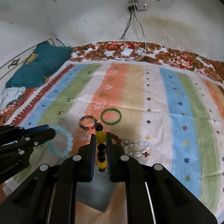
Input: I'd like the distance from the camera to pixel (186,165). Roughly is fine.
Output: around 23 cm
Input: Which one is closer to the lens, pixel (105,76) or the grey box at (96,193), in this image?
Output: the grey box at (96,193)
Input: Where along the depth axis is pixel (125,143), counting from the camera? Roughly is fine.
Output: around 30 cm
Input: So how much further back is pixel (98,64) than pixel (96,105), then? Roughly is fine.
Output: around 28 cm
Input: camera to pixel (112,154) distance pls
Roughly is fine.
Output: around 9 cm
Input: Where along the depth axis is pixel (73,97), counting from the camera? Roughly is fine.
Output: around 46 cm
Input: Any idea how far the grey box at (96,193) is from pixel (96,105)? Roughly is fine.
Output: around 32 cm
